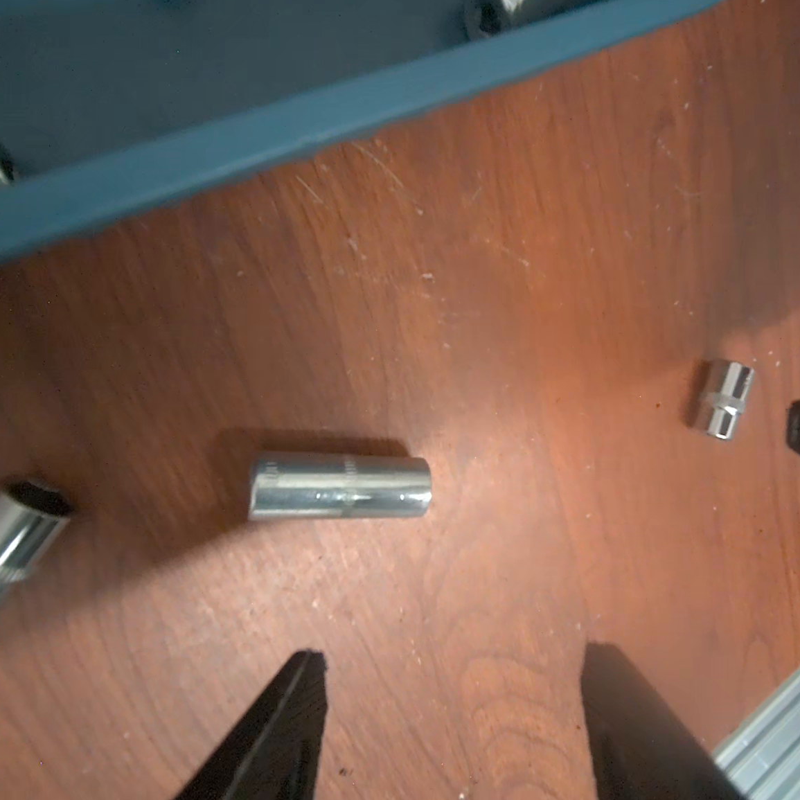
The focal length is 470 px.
[INFO] the short socket at pixel (0, 549) distance (gripper tips): 97 mm.
